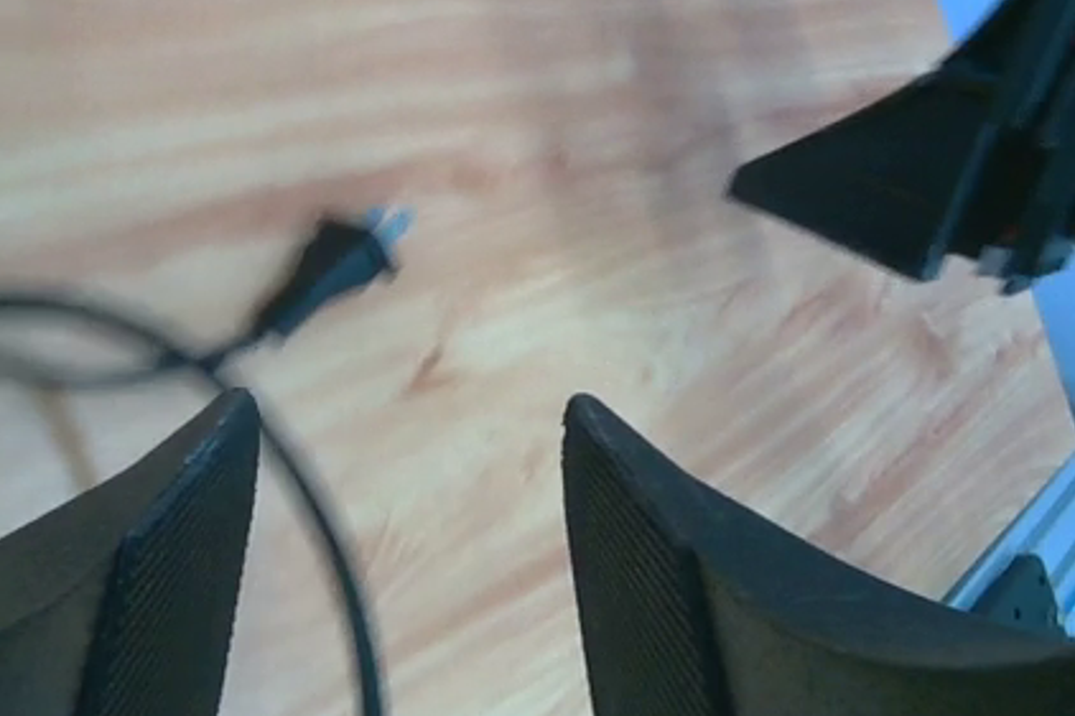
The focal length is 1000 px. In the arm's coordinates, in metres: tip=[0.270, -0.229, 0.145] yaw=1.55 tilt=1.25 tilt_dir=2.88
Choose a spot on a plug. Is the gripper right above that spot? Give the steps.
Plug: at (342, 258)
Going straight down, the gripper lands at: (99, 502)
Error right in the picture: about 0.056 m
Error up in the picture: about 0.071 m
Picture right, in the arm's axes = (cos(yaw), sin(yaw)) = (cos(1.55), sin(1.55)) = (0.021, 1.000)
Picture up, in the arm's axes = (-sin(yaw), cos(yaw)) = (-1.000, 0.021)
Move = error right * picture right + error up * picture up = 0.056 * (0.021, 1.000) + 0.071 * (-1.000, 0.021) = (-0.070, 0.057) m
Goal = tip + move = (0.270, -0.229) + (-0.070, 0.057) = (0.200, -0.172) m
Length of the move = sqrt((-0.070)^2 + 0.057^2) = 0.090 m
Lined up (within 0.02 m)? 0.090 >= 0.02, so no
